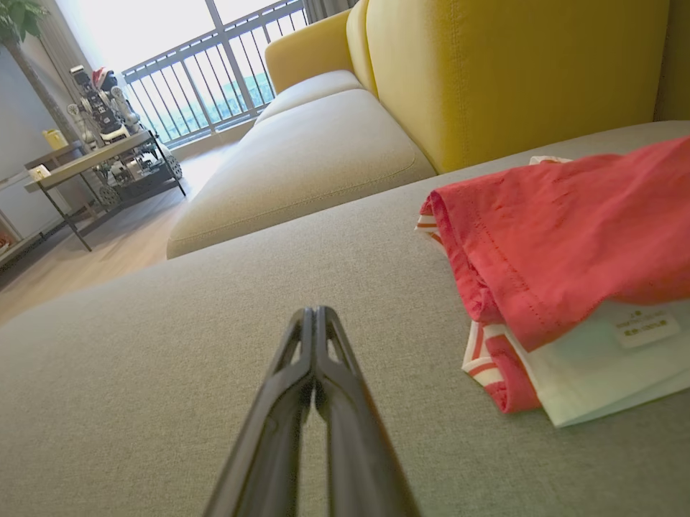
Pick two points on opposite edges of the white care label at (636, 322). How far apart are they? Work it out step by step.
Physical size ≈ 2.8 cm
Edges: (614, 330), (669, 311)
Size in pixels = sqrt((669 - 614)^2 + (330 - 311)^2) = 58 px
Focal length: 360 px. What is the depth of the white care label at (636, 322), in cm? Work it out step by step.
Depth = focal length * physical size / size in pixels = 360 * 2.8 / 58 = 17.4 cm
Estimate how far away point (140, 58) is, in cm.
354.5
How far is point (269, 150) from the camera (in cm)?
95.7
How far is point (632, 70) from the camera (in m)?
0.47
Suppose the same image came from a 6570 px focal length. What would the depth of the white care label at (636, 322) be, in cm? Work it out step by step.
Depth = focal length * physical size / size in pixels = 6570 * 2.8 / 58 = 317.2 cm
